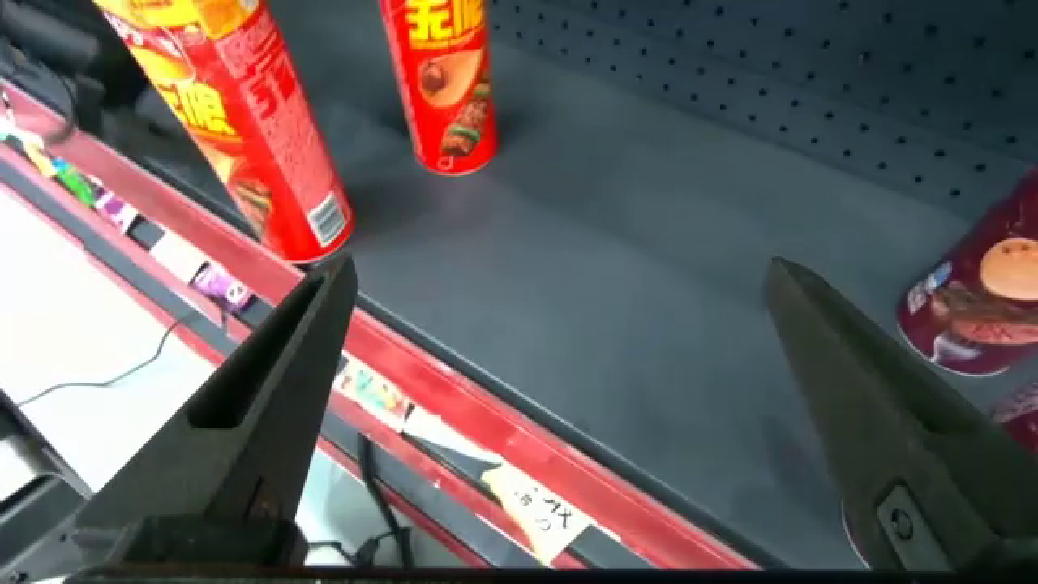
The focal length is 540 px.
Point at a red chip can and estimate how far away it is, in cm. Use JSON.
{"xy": [206, 42], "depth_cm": 22.1}
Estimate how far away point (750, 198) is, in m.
0.389
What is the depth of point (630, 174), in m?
0.403
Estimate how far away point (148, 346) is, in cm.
134.9
